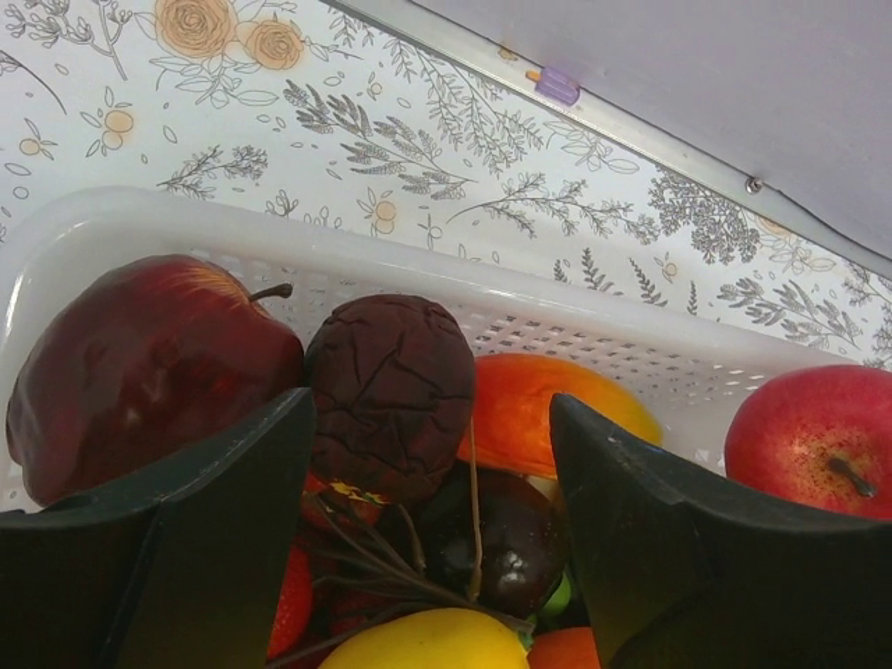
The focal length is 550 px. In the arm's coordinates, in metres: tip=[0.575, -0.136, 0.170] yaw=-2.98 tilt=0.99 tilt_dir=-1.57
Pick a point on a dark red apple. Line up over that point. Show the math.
Dark red apple: at (162, 354)
Where the gripper would land: (418, 404)
Offset right in the picture ≈ -0.071 m
Offset up in the picture ≈ 0.014 m
Picture right, in the arm's axes = (cos(yaw), sin(yaw)) = (cos(-2.98), sin(-2.98)) = (-0.987, -0.161)
Picture up, in the arm's axes = (-sin(yaw), cos(yaw)) = (0.161, -0.987)
Move = offset right × picture right + offset up × picture up = -0.071 × (-0.987, -0.161) + 0.014 × (0.161, -0.987) = (0.072, -0.002) m
New position = tip + move = (0.575, -0.136) + (0.072, -0.002) = (0.647, -0.138) m
Length of the move = √(0.072² + (-0.002)²) = 0.072 m
Lined up before the move (within 0.02 m)? 0.072 ≥ 0.02, so no
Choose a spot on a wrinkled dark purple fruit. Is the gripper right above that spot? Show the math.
Wrinkled dark purple fruit: at (388, 368)
Where the gripper would land: (418, 404)
Offset right in the picture ≈ -0.008 m
Offset up in the picture ≈ 0.010 m
Picture right, in the arm's axes = (cos(yaw), sin(yaw)) = (cos(-2.98), sin(-2.98)) = (-0.987, -0.161)
Picture up, in the arm's axes = (-sin(yaw), cos(yaw)) = (0.161, -0.987)
Move = offset right × picture right + offset up × picture up = -0.008 × (-0.987, -0.161) + 0.010 × (0.161, -0.987) = (0.010, -0.009) m
New position = tip + move = (0.575, -0.136) + (0.010, -0.009) = (0.585, -0.145) m
Length of the move = √(0.010² + (-0.009)²) = 0.013 m
Lined up (within 0.02 m)? 0.013 < 0.02, so yes
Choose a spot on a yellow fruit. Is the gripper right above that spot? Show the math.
Yellow fruit: at (438, 637)
Where the gripper would land: (418, 404)
Offset right in the picture ≈ 0.008 m
Offset up in the picture ≈ -0.072 m
Picture right, in the arm's axes = (cos(yaw), sin(yaw)) = (cos(-2.98), sin(-2.98)) = (-0.987, -0.161)
Picture up, in the arm's axes = (-sin(yaw), cos(yaw)) = (0.161, -0.987)
Move = offset right × picture right + offset up × picture up = 0.008 × (-0.987, -0.161) + (-0.072) × (0.161, -0.987) = (-0.019, 0.070) m
New position = tip + move = (0.575, -0.136) + (-0.019, 0.070) = (0.556, -0.066) m
Length of the move = √((-0.019)² + 0.070²) = 0.073 m
Lined up (within 0.02 m)? 0.073 ≥ 0.02, so no
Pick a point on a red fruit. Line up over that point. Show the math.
Red fruit: at (296, 598)
Where the gripper would land: (418, 404)
Offset right in the picture ≈ -0.034 m
Offset up in the picture ≈ -0.067 m
Picture right, in the arm's axes = (cos(yaw), sin(yaw)) = (cos(-2.98), sin(-2.98)) = (-0.987, -0.161)
Picture up, in the arm's axes = (-sin(yaw), cos(yaw)) = (0.161, -0.987)
Move = offset right × picture right + offset up × picture up = -0.034 × (-0.987, -0.161) + (-0.067) × (0.161, -0.987) = (0.023, 0.072) m
New position = tip + move = (0.575, -0.136) + (0.023, 0.072) = (0.598, -0.064) m
Length of the move = √(0.023² + 0.072²) = 0.076 m
Lined up before the move (within 0.02 m)? 0.076 ≥ 0.02, so no
